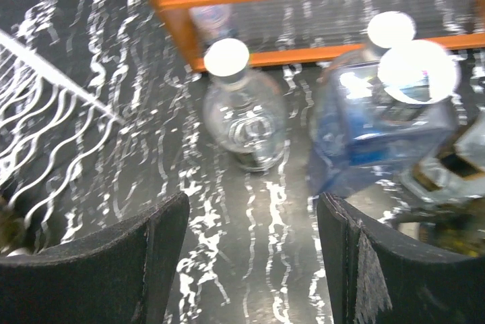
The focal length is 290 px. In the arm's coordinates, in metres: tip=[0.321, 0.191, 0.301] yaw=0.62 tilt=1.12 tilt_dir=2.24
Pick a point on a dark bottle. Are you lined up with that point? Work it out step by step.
Dark bottle: pixel (475, 227)
Spot straight below the gripper: (280, 225)
Error right in the picture ~ 0.163 m
Error up in the picture ~ -0.013 m
Picture right, in the arm's axes = (cos(yaw), sin(yaw)) = (cos(0.62), sin(0.62)) = (0.814, 0.581)
Picture up, in the arm's axes = (-sin(yaw), cos(yaw)) = (-0.581, 0.814)
Move = error right * picture right + error up * picture up = 0.163 * (0.814, 0.581) + (-0.013) * (-0.581, 0.814) = (0.140, 0.084) m
Target = tip + move = (0.321, 0.191) + (0.140, 0.084) = (0.461, 0.275) m
Length of the move = sqrt(0.140**2 + 0.084**2) = 0.163 m
Lined up (within 0.02 m)? 0.163 >= 0.02, so no
